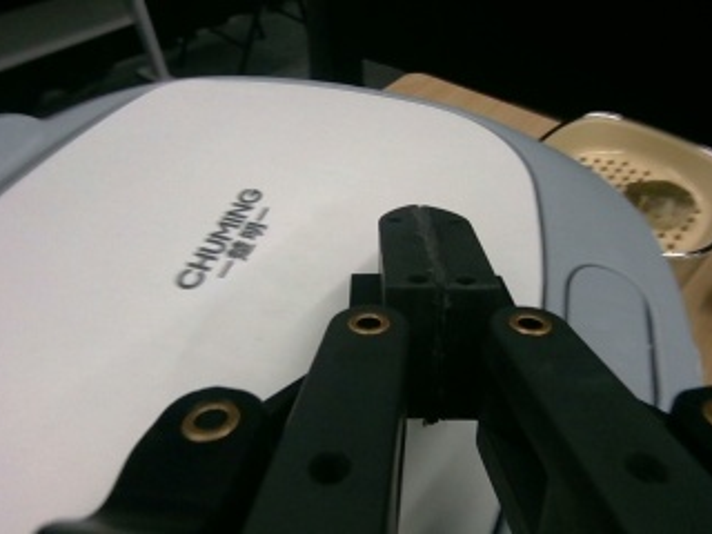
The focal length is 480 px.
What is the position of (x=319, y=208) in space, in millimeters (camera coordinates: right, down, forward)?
(-10, -16, 135)

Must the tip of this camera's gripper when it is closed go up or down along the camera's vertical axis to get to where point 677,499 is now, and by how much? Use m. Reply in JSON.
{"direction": "down", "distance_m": 0.020}

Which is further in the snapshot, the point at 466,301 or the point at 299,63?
the point at 299,63

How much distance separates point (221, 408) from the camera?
6.3 cm

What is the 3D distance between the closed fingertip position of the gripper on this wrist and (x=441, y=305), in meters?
0.03

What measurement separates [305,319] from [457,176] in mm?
66

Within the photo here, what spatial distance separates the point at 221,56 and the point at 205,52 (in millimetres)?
85

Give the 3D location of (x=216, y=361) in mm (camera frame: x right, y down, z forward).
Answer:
(-29, 20, 102)

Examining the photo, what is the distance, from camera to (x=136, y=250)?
127 millimetres

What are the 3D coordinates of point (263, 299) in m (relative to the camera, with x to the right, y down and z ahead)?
(-0.021, 0.008, 0.114)

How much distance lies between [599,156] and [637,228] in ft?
0.96

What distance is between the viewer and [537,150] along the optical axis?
15.3cm

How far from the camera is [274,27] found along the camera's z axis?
2.31m

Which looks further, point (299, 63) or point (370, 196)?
point (299, 63)

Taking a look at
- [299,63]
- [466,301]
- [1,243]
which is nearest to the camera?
[466,301]

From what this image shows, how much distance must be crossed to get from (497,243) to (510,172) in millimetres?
32

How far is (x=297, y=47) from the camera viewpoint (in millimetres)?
2164

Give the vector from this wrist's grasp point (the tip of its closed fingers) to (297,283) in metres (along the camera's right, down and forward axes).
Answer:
(-0.031, 0.002, 0.006)

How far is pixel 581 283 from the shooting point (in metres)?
0.11

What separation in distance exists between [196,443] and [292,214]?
84mm

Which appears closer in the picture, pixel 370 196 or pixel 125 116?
pixel 370 196

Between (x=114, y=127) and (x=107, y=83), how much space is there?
7.453 feet

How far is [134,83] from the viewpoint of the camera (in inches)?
81.70

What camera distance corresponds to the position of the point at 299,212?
13.3 cm

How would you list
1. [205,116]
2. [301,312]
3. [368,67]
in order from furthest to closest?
1. [368,67]
2. [205,116]
3. [301,312]

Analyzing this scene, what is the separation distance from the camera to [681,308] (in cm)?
11.5

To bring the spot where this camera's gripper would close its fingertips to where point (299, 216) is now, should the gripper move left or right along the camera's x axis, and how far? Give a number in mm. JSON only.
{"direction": "left", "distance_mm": 32}
